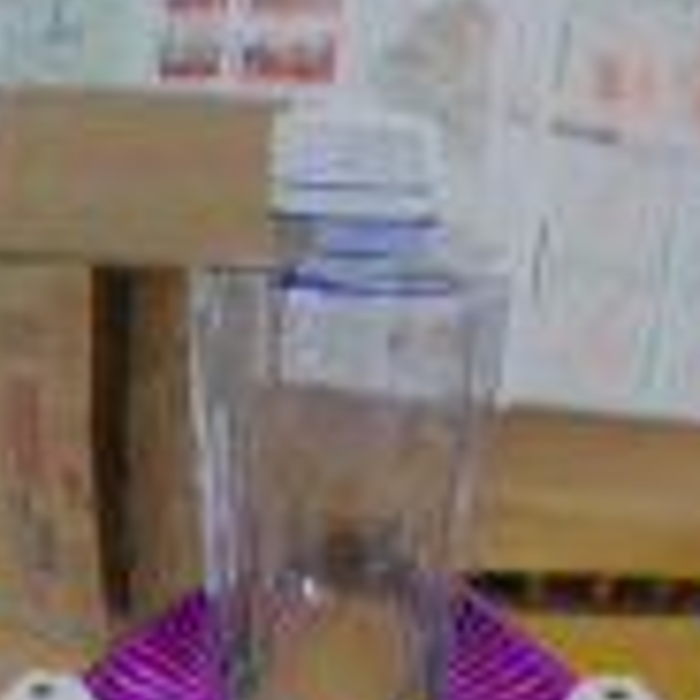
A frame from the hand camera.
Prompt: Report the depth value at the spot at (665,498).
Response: 23.5 in

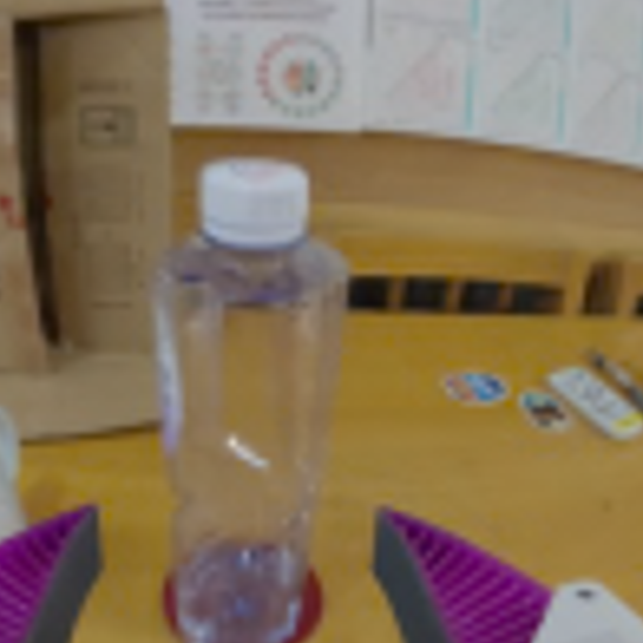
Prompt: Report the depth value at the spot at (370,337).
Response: 23.1 in

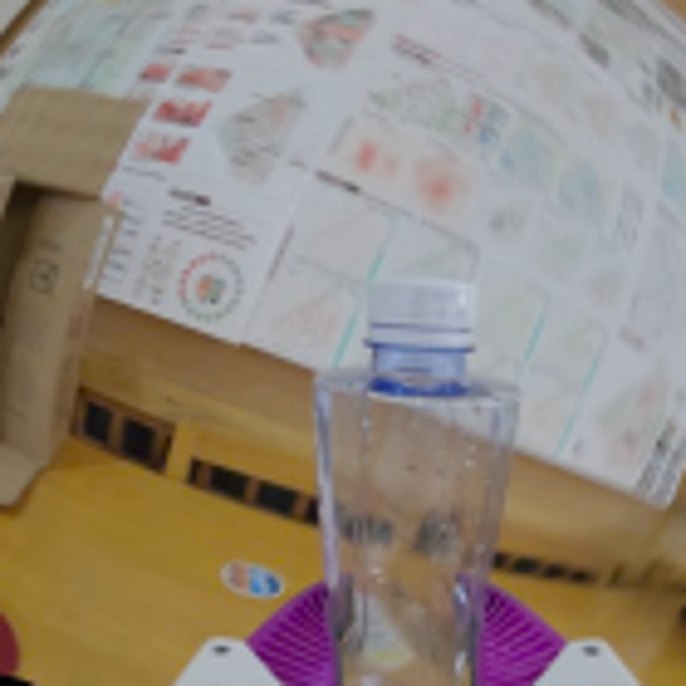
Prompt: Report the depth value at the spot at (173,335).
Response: 21.7 in

